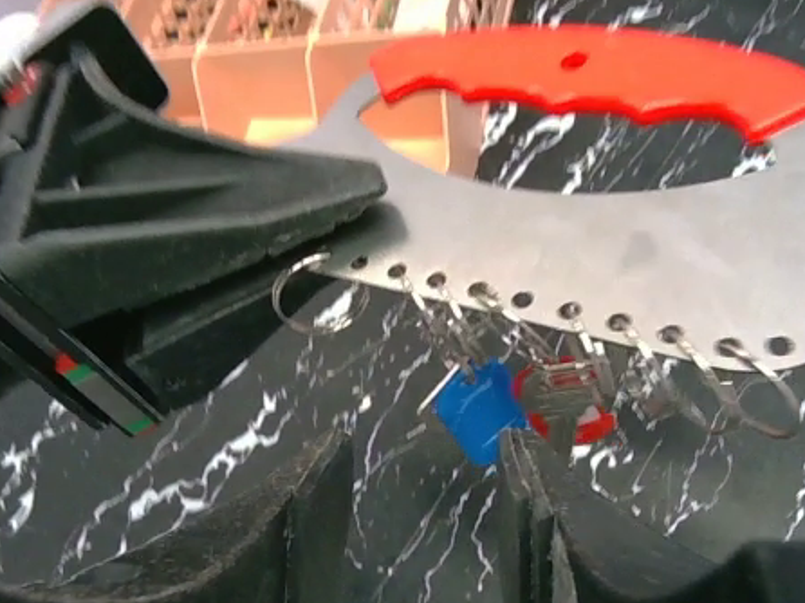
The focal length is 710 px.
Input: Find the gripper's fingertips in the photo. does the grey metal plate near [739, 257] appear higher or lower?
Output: higher
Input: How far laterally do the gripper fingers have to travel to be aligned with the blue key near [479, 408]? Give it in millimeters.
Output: 13 millimeters right
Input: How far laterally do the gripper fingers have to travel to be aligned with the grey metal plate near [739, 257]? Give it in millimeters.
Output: 61 millimeters right
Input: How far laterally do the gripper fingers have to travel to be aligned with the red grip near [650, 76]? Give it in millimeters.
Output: 54 millimeters right
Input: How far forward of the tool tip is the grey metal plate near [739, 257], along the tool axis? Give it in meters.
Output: 0.018 meters
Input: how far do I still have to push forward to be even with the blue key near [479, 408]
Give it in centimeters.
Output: 2.0 centimeters
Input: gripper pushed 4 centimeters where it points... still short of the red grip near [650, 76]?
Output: yep
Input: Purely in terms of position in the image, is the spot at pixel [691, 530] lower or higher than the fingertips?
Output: lower
